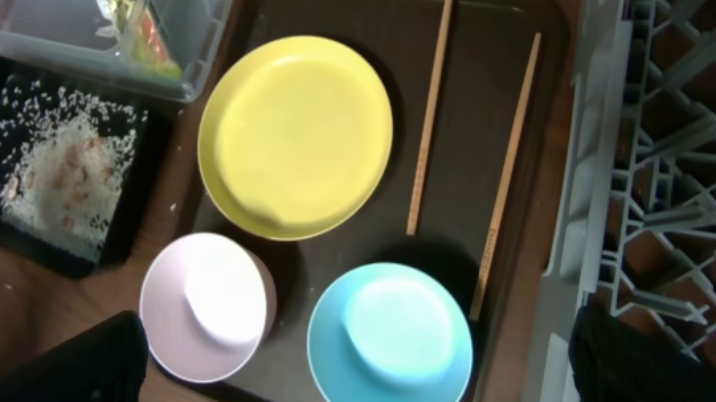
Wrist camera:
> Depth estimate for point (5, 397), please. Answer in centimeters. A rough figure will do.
approx. 6 cm
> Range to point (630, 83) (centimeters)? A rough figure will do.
approx. 32 cm
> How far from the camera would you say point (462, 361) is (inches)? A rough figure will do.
approx. 12 in
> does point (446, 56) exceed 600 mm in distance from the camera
no
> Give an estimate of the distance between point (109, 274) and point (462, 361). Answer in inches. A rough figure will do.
approx. 14 in
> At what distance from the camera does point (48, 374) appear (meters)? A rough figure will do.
approx. 0.07 m
